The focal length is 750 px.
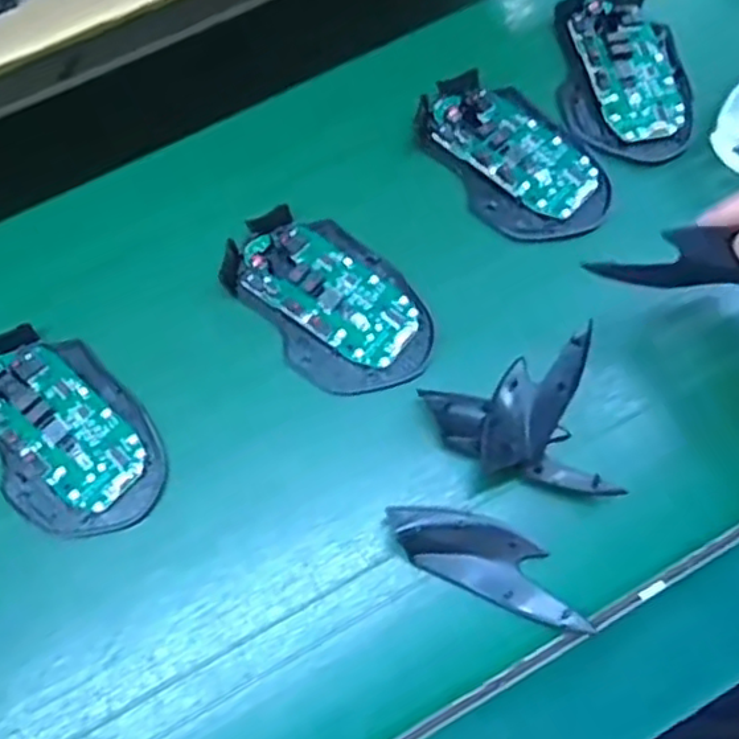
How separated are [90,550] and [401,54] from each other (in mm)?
372

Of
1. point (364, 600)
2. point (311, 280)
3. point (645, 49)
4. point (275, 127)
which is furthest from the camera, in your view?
point (275, 127)

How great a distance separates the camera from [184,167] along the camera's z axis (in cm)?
50.3

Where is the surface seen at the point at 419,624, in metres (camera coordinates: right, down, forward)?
(0.023, 0.119, 0.348)

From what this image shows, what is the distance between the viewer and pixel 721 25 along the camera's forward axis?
1.595 feet

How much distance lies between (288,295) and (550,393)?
14.1cm

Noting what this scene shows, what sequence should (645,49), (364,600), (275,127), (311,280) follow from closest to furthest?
1. (364,600)
2. (311,280)
3. (645,49)
4. (275,127)

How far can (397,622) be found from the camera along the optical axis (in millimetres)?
348

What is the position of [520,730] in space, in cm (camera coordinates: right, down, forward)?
(6.6, 15.9, 33.0)

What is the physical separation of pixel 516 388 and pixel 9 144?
1.361ft

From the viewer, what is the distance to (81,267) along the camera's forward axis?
45.3 centimetres

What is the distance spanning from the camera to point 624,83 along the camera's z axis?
1.443 feet

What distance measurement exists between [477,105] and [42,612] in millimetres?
347

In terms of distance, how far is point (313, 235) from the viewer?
1.325ft

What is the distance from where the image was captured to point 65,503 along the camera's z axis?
0.35 metres

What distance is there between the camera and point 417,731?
1.094ft

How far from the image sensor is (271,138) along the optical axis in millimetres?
516

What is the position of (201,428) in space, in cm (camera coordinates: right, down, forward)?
(-8.5, 3.0, 37.8)

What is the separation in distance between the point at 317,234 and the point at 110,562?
0.646 ft

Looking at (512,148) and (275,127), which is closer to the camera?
(512,148)

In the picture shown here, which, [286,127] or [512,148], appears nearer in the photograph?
[512,148]

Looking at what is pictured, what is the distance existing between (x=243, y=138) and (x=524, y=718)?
0.39 metres
